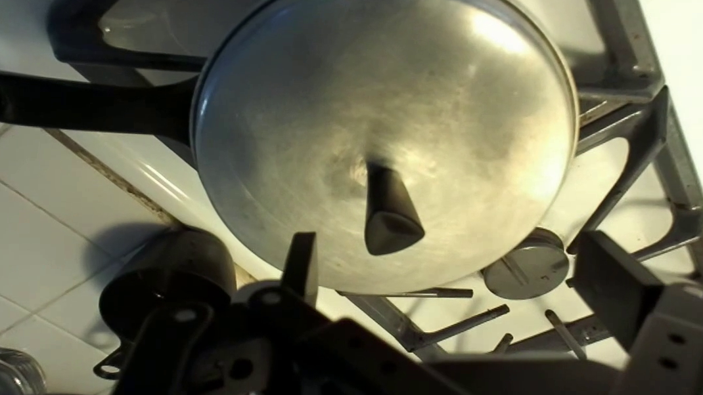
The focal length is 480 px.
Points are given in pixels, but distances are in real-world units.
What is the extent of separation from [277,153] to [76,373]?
0.41 metres

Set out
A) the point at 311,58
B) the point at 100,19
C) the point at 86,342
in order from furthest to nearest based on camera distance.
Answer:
the point at 86,342 > the point at 100,19 > the point at 311,58

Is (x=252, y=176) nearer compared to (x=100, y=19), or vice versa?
(x=252, y=176)

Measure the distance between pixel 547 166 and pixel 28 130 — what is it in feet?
0.96

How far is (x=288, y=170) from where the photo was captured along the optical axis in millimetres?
192

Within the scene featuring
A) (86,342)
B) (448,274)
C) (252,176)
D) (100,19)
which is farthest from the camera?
(86,342)

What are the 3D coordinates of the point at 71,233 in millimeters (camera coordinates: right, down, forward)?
(-200, 25, 347)

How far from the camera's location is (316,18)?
157 millimetres

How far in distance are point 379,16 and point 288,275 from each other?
0.289 ft

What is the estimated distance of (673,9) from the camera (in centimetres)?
24.6

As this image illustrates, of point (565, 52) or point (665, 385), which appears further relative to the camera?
point (565, 52)

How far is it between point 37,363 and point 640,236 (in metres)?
0.53

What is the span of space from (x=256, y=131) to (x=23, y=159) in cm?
21.0

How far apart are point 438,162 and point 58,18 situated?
0.695 ft

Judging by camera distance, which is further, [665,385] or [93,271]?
[93,271]

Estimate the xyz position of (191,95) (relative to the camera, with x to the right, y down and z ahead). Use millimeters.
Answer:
(-67, -43, 202)

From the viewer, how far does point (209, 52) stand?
266 mm

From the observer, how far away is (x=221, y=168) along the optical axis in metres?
0.20

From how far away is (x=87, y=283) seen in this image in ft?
1.26

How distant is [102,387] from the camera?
48.0 centimetres

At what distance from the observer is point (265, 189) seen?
0.651 ft

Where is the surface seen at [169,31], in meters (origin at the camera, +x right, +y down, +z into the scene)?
(-0.098, -0.089, 0.258)

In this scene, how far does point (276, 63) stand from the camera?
16.7 centimetres
